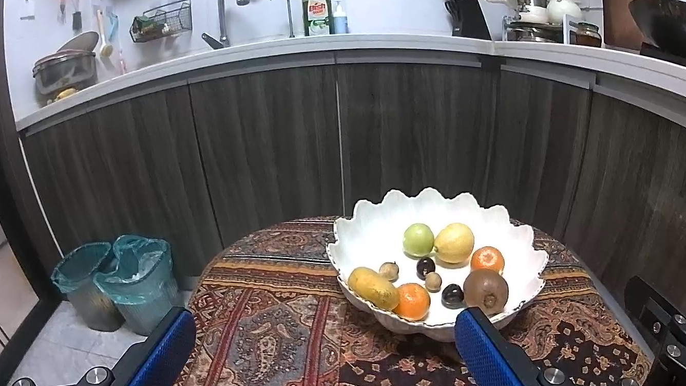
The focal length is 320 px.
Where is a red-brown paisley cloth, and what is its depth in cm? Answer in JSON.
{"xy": [308, 384], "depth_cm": 28.5}
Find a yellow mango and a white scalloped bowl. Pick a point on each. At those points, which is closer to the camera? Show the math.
Yellow mango: at (372, 287), depth ≈ 31.2 cm
White scalloped bowl: at (364, 224), depth ≈ 46.8 cm
Compare the depths: 31.2 < 46.8
Closer to the camera: yellow mango
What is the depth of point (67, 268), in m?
0.89
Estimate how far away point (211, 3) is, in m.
1.08
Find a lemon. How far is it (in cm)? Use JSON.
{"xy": [454, 242], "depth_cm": 40.1}
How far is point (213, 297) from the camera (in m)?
0.40
